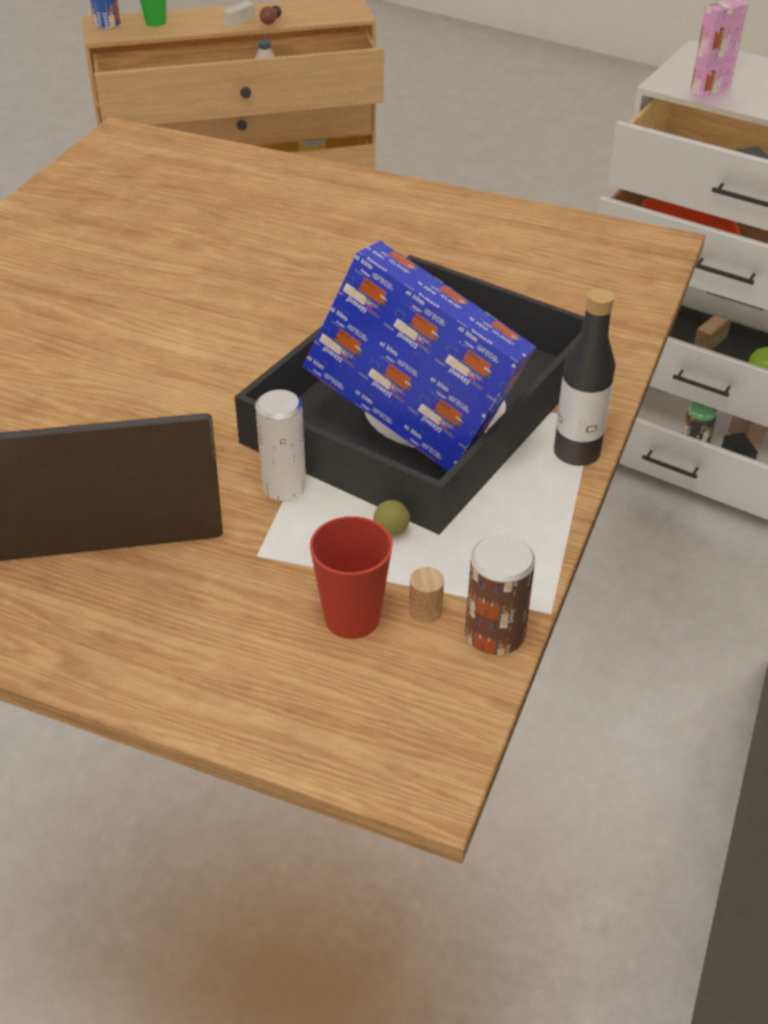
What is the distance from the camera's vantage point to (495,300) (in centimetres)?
167.5

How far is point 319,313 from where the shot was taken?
1.75 metres

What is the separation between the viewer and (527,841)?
2.16 m

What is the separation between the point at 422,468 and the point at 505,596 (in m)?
0.32

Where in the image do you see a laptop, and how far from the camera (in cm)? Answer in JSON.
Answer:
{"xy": [108, 486], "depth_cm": 130.1}

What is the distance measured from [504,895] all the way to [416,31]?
3.79 metres

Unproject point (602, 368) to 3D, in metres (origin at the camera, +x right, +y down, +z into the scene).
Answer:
(0.255, -0.168, 1.409)

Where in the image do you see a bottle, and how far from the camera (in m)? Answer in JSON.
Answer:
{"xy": [586, 386], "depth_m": 1.422}

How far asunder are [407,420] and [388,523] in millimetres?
139

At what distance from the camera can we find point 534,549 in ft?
4.59

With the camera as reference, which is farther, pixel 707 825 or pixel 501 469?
pixel 707 825

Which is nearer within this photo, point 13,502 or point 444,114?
point 13,502

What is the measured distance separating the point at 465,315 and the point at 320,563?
0.35 meters

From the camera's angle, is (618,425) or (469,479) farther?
(618,425)

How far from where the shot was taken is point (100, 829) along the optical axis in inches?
85.59

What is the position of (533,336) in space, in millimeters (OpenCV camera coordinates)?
(208, -244, 1674)

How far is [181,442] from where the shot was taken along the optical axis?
126.2cm

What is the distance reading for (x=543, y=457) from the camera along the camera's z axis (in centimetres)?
151.8

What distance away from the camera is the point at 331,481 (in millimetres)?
1471
